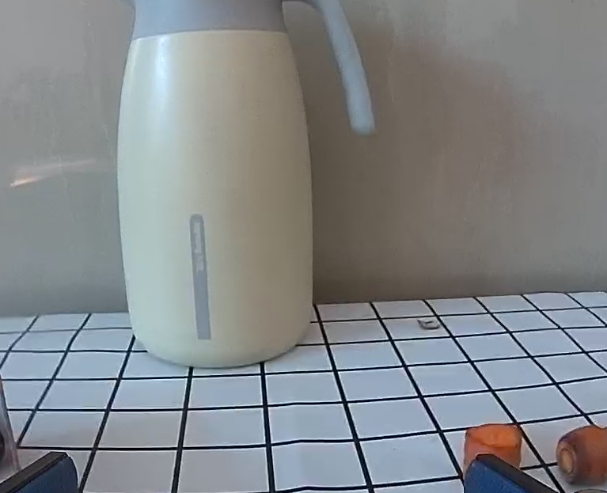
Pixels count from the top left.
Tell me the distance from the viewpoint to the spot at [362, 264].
Close to 51.9 centimetres.
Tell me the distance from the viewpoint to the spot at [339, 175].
Close to 49.8 centimetres.
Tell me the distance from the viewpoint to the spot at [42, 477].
Close to 10.8 centimetres.
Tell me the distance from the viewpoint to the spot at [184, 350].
Close to 37.9 centimetres.
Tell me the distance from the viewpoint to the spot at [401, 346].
Close to 41.9 centimetres.
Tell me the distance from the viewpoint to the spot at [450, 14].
Close to 47.4 centimetres.
